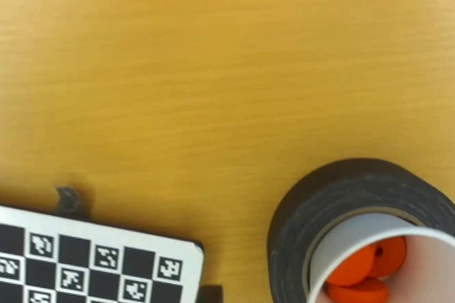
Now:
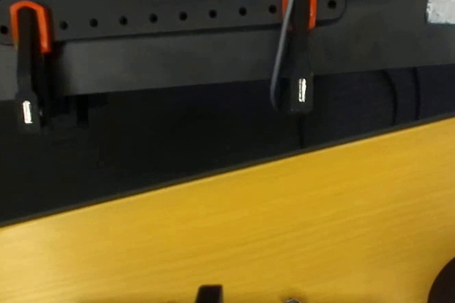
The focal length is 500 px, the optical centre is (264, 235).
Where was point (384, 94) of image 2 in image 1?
hidden
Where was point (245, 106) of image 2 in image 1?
hidden
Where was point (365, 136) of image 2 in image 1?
out of view
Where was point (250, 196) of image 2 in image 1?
[17, 11]
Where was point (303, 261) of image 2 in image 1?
[91, 133]
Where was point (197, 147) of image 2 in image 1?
hidden
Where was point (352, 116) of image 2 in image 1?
hidden
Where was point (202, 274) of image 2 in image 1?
out of view
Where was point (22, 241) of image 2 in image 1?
out of view
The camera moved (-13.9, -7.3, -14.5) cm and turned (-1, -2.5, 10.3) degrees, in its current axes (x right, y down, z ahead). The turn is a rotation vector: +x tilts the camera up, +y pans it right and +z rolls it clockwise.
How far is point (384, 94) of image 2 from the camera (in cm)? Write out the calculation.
In image 1: hidden, so can't triangulate
Estimated depth ~ 125.2 cm
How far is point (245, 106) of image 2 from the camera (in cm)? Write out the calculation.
In image 1: hidden, so can't triangulate
Estimated depth ~ 125.1 cm
